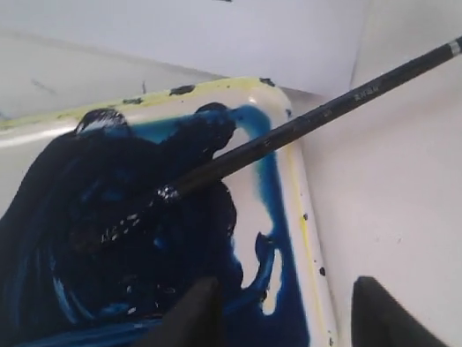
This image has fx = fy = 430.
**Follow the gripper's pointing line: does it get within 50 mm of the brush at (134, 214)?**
no

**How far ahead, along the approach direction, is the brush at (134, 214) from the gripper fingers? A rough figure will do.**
It's 15 cm.

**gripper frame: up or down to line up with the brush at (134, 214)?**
Shift down.

